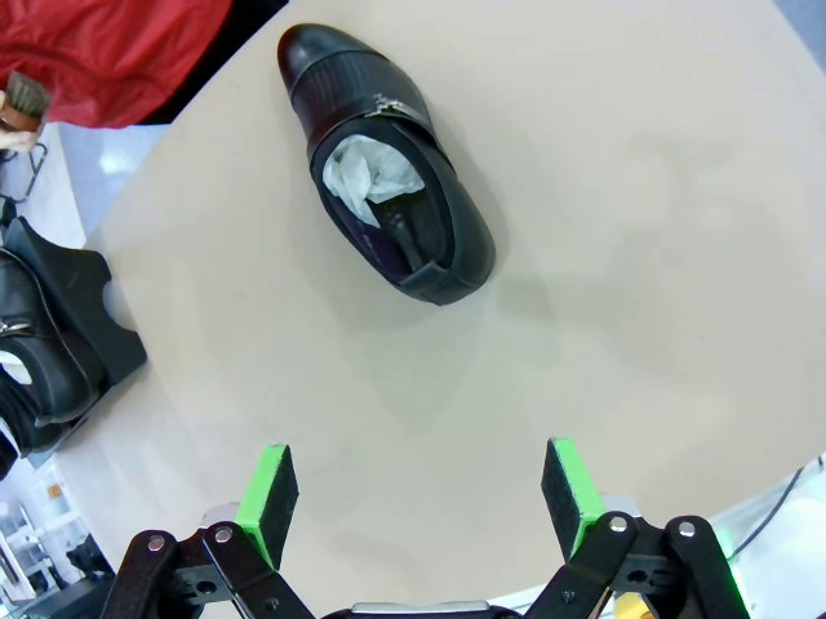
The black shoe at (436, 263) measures 86 mm across.
